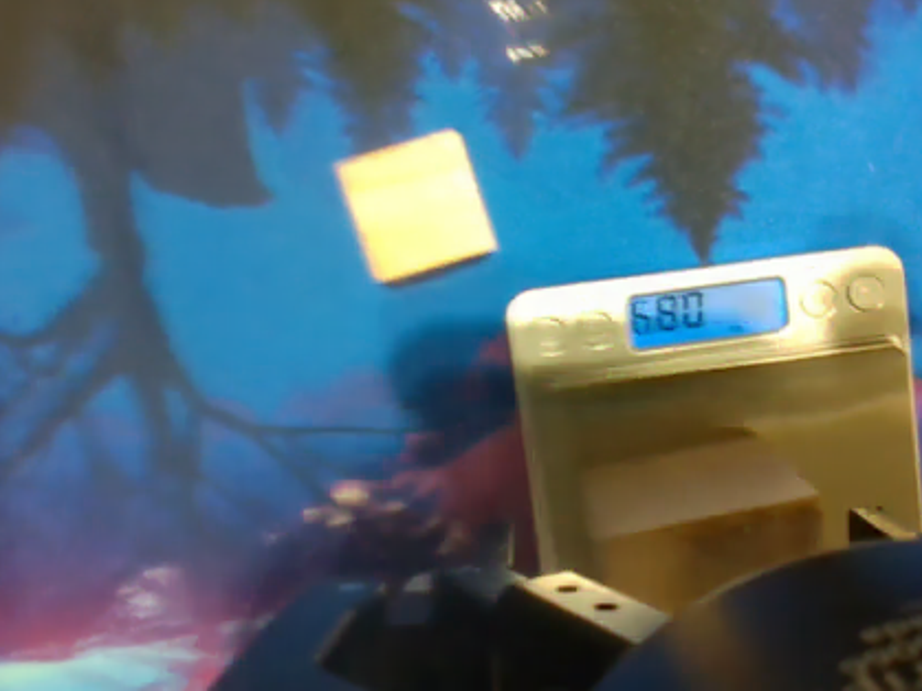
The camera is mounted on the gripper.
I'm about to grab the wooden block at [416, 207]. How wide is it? 3.1 cm
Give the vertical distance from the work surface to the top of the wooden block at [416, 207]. 2.9 cm
